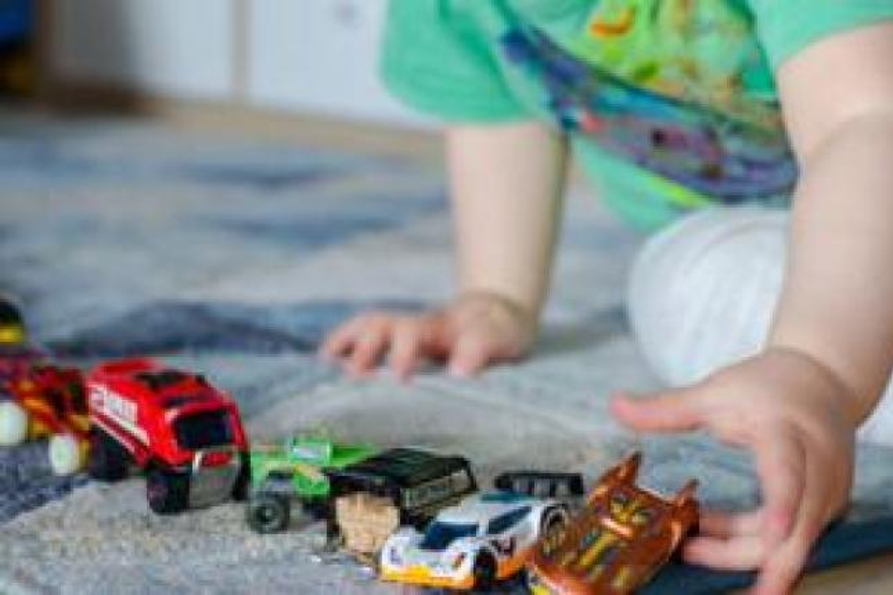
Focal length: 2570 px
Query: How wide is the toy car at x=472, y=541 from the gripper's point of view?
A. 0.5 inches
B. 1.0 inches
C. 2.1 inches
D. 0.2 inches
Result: B.
